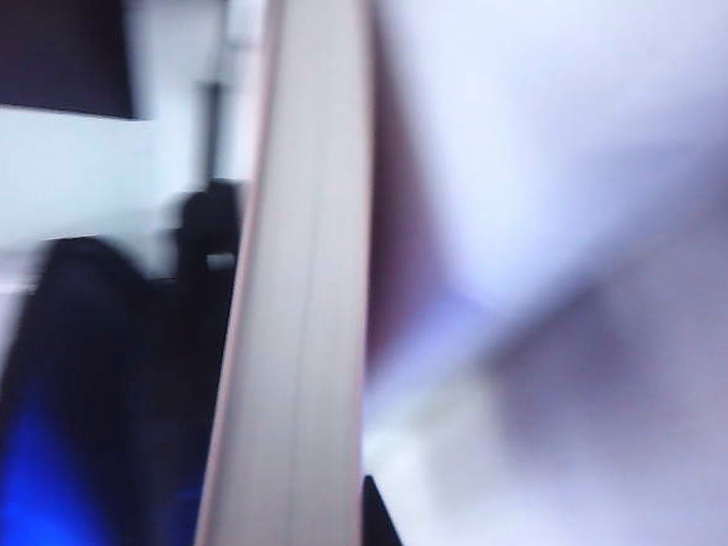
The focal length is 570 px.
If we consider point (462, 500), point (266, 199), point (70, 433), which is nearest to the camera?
point (266, 199)

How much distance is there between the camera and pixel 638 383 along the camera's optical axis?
144mm

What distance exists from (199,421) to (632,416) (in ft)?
0.745

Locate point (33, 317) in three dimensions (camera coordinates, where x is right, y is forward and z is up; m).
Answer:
(-0.231, 0.400, -0.031)

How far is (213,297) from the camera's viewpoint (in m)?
0.347

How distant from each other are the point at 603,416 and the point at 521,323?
0.141 feet

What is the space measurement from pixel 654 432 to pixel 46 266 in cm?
43.3

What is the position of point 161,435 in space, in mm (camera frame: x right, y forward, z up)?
(-108, 304, -86)

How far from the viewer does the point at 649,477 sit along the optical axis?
0.141 m

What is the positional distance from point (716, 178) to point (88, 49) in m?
0.468

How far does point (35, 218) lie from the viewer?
815mm

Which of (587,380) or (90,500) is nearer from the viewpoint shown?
(587,380)

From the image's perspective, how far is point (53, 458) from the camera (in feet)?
1.247

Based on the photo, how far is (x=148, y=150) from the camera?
69.9 centimetres

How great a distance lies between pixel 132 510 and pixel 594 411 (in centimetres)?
39.0

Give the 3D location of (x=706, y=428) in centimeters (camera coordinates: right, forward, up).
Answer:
(7.5, 12.6, -3.4)

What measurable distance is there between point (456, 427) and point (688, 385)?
11.8cm

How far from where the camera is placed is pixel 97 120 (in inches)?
26.36

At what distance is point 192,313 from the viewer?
33.7cm

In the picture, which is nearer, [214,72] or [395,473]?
[395,473]

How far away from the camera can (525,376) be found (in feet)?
0.625

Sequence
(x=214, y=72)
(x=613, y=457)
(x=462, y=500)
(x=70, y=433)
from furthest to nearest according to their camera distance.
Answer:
(x=214, y=72)
(x=70, y=433)
(x=462, y=500)
(x=613, y=457)

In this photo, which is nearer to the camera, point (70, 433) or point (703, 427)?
point (703, 427)
